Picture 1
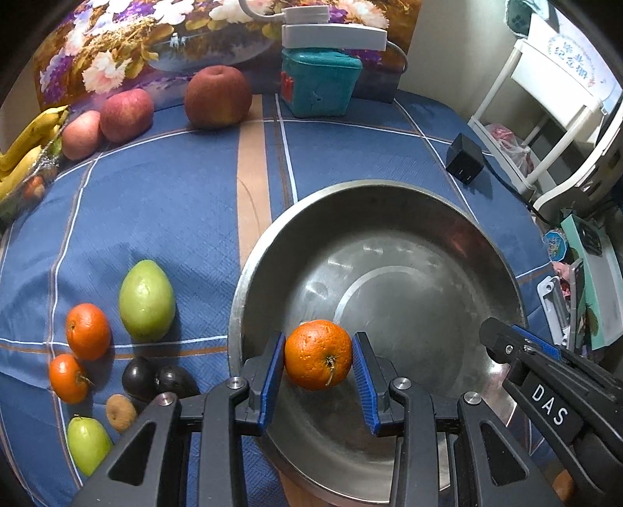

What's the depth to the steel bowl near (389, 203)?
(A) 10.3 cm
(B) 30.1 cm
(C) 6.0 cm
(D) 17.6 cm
(D) 17.6 cm
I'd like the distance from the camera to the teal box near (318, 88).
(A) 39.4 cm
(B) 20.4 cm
(B) 20.4 cm
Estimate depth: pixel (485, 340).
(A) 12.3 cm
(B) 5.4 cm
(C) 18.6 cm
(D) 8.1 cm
(A) 12.3 cm
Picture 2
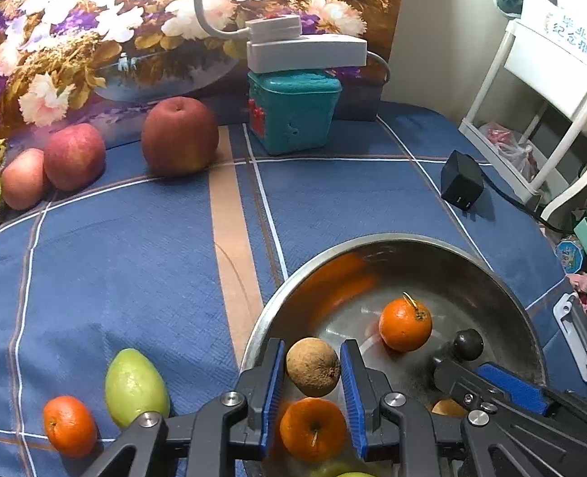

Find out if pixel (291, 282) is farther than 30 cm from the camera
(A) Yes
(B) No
(B) No
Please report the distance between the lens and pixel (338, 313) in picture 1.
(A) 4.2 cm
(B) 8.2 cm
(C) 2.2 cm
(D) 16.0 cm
(D) 16.0 cm
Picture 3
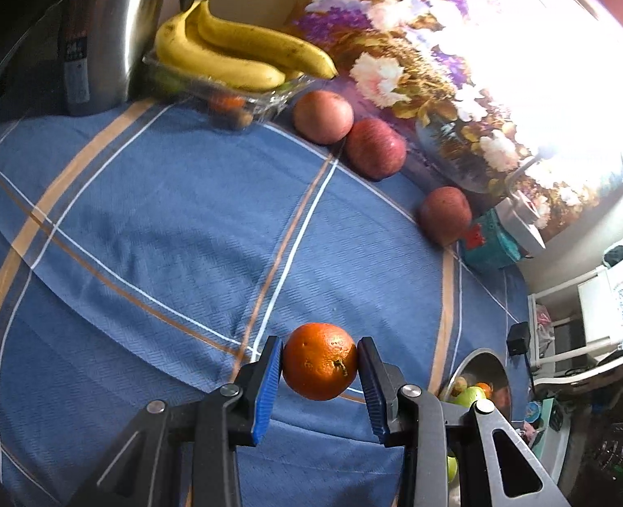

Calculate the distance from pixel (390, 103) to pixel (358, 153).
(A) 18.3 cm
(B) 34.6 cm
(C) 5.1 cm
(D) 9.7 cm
(D) 9.7 cm
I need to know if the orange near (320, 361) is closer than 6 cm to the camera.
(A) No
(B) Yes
(A) No
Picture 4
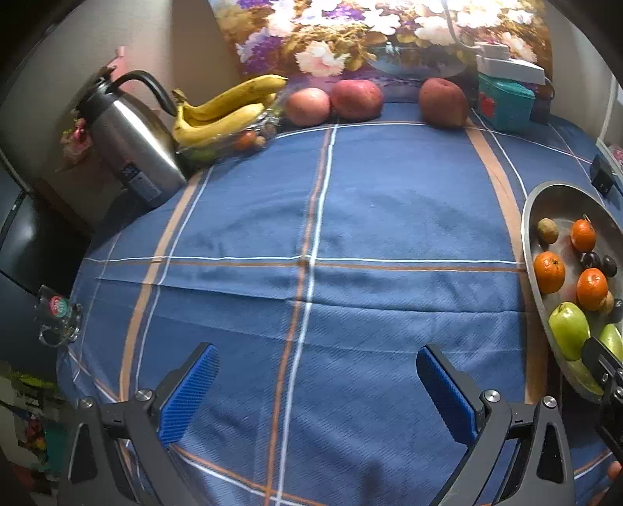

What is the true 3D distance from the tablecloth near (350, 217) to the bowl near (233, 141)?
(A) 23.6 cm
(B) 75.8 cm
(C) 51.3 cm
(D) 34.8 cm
(A) 23.6 cm
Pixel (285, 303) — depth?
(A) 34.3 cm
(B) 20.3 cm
(B) 20.3 cm
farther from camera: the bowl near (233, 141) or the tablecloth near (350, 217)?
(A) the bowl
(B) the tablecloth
(A) the bowl
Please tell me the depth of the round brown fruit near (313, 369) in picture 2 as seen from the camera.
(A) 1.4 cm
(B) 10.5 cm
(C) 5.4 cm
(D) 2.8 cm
(B) 10.5 cm
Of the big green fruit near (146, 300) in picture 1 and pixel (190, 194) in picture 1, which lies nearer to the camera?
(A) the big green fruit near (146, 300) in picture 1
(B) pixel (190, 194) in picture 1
(A) the big green fruit near (146, 300) in picture 1
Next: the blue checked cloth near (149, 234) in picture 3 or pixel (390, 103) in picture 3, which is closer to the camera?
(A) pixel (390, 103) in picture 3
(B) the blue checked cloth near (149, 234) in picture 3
(B) the blue checked cloth near (149, 234) in picture 3
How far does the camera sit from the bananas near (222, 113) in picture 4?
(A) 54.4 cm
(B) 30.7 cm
(B) 30.7 cm
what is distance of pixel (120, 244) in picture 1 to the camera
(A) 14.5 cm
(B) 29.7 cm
(A) 14.5 cm
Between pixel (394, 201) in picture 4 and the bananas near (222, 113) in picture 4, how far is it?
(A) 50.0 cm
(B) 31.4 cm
(B) 31.4 cm
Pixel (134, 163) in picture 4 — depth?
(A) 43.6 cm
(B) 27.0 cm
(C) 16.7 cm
(B) 27.0 cm
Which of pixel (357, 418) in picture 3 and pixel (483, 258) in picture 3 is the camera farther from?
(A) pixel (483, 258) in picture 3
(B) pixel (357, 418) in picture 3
(A) pixel (483, 258) in picture 3
